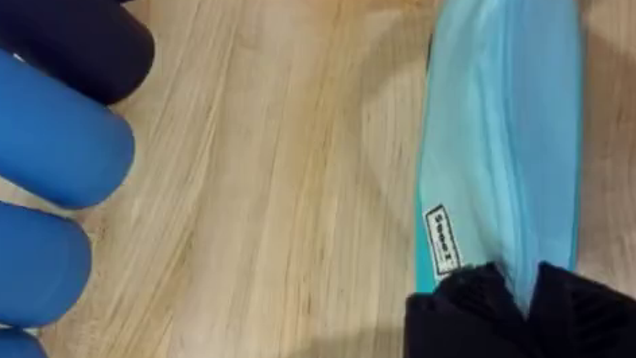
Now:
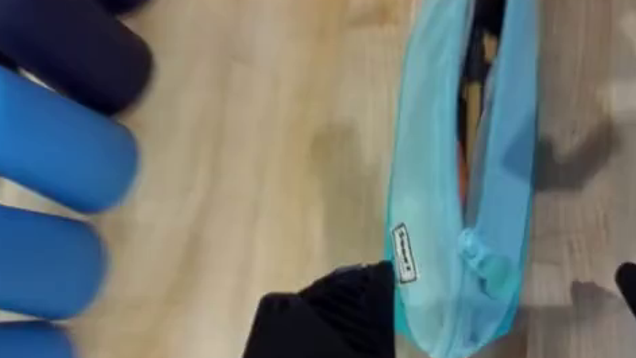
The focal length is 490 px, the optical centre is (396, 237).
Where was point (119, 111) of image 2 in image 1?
[117, 101]
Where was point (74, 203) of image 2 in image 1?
[59, 199]
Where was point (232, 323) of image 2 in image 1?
[230, 331]
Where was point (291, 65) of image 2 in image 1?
[303, 49]
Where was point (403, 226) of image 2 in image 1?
[441, 208]
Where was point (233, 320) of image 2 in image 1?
[232, 328]
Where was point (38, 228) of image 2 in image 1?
[11, 218]
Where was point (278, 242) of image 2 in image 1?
[285, 240]
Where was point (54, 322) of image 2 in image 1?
[26, 330]
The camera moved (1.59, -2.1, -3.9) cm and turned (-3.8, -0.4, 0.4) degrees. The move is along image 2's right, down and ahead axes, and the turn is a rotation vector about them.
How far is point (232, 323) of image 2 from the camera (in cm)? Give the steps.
In image 1: (230, 331)
Lens distortion: small
Corrected for the turn = (230, 331) rotated by (3.8, 0.4, -0.4) degrees = (236, 299)
Parallax in y = 299 − 323 = -24 px
Pixels from centre = 299 − 237 = 62 px
Depth = (focal length × move down − pixels from centre × move ahead) ÷ parallax = (490 × (-2.1) − 62 × (-3.9)) ÷ (-24) = (-1029 − (-241.8)) ÷ (-24) = -787.2 ÷ (-24) = 32.8 cm
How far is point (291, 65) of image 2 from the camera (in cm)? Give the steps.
In image 1: (303, 49)
Lens distortion: small
Corrected for the turn = (303, 49) rotated by (3.8, 0.4, -0.4) degrees = (302, 12)
Parallax in y = 12 − 65 = -53 px
Pixels from centre = 12 − 237 = -225 px
Depth = (focal length × move down − pixels from centre × move ahead) ÷ parallax = (490 × (-2.1) − (-225) × (-3.9)) ÷ (-53) = (-1029 − 877.5) ÷ (-53) = -1906.5 ÷ (-53) = 36.0 cm
